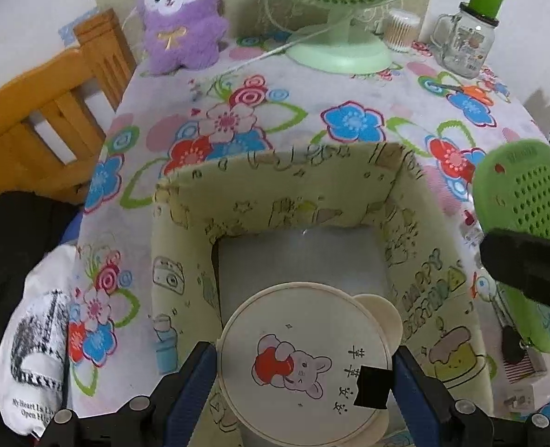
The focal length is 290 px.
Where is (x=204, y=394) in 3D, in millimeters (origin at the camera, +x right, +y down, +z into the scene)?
(-28, 63, 92)

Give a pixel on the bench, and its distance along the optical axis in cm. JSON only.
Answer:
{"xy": [297, 100], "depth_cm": 34.1}

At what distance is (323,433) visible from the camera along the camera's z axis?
0.092 meters

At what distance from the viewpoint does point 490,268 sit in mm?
76

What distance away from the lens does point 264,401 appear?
0.101 metres

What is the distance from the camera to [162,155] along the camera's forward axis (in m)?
0.310

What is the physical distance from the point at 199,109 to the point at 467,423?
0.391 meters

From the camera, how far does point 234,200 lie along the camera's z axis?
0.186m

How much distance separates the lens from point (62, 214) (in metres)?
0.651

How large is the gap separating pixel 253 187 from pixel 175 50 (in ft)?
1.122

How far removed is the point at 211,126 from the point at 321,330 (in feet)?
0.946

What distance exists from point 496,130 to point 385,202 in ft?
1.006

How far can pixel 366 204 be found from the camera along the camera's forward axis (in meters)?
0.205

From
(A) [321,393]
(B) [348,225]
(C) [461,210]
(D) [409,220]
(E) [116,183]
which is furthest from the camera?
(E) [116,183]

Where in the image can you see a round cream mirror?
(304,366)

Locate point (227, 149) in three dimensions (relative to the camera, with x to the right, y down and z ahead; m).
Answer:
(-0.052, -0.082, 0.304)

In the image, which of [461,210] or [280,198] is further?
[461,210]

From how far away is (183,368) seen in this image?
0.294 ft

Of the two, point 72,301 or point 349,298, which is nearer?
point 349,298
